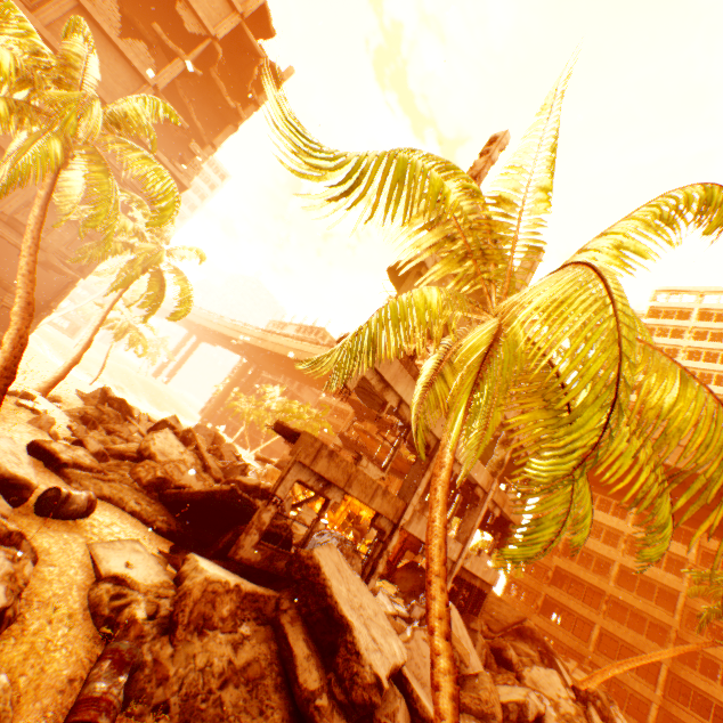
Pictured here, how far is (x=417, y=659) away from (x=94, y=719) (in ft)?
25.3

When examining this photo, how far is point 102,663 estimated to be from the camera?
4730mm

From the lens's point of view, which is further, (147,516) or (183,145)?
(183,145)

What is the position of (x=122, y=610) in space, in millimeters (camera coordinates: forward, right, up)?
(5675, -3708, -3869)

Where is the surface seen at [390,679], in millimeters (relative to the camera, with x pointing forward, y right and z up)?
(6888, 548, -5982)

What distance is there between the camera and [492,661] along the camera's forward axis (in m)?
14.0

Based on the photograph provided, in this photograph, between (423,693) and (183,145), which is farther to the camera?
(183,145)

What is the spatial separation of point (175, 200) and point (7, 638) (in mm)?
10877

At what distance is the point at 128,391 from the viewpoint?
59.3m

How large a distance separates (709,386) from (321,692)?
2062 inches

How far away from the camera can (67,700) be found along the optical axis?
15.0 feet

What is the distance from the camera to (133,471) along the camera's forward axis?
10713 mm

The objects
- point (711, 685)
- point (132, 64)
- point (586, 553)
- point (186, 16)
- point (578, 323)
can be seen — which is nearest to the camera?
point (578, 323)

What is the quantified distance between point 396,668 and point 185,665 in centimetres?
386

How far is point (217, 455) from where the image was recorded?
53.7 ft

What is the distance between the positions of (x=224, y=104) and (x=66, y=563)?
1386 inches

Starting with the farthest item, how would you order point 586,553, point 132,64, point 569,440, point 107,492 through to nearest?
point 586,553
point 132,64
point 107,492
point 569,440

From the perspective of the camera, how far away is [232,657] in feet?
19.5

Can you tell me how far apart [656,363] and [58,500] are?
30.9 feet

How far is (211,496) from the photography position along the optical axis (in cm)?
949

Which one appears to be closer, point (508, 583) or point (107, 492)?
point (107, 492)

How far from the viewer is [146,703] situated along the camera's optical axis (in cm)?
503

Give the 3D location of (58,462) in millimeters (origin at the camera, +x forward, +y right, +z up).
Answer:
(8570, -7104, -2370)
